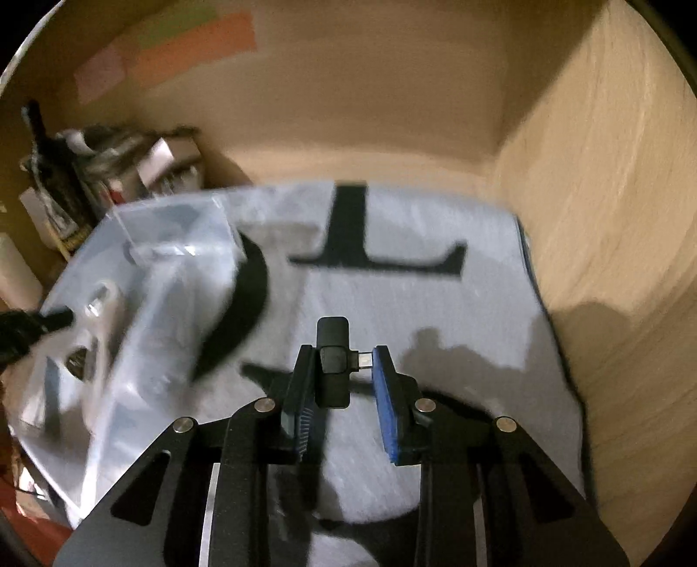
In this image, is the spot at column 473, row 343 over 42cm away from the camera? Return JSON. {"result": false}
